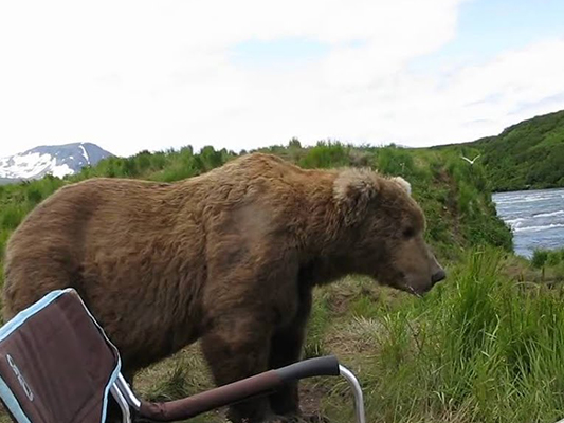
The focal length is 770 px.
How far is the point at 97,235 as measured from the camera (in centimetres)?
403

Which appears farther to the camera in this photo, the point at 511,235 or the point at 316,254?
the point at 511,235

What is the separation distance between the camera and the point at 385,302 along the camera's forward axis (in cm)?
661

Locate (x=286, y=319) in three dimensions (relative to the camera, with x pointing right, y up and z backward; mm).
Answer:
(22, -569, -4040)

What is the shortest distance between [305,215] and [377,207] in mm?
433

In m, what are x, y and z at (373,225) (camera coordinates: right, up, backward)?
(0.50, -0.08, -4.23)

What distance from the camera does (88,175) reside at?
434 inches

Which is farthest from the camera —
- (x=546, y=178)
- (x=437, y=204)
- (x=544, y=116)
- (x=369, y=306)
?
(x=544, y=116)

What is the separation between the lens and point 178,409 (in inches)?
107

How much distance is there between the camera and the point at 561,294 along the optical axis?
16.3 ft

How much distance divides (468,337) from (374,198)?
113cm

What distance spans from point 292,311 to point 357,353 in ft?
4.79

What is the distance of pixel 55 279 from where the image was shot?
387 cm

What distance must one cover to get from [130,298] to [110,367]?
1119 millimetres

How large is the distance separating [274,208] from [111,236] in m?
0.86

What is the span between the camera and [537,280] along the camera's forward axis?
24.8 ft

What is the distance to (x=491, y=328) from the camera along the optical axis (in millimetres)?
4673

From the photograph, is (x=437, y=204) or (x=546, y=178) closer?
(x=437, y=204)

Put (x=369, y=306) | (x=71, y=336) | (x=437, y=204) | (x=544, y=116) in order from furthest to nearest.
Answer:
1. (x=544, y=116)
2. (x=437, y=204)
3. (x=369, y=306)
4. (x=71, y=336)

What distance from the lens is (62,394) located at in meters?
2.48

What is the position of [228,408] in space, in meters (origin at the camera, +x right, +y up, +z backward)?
(-0.30, -1.09, -4.28)

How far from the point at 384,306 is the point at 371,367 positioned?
1.58 m

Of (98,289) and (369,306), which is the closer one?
(98,289)
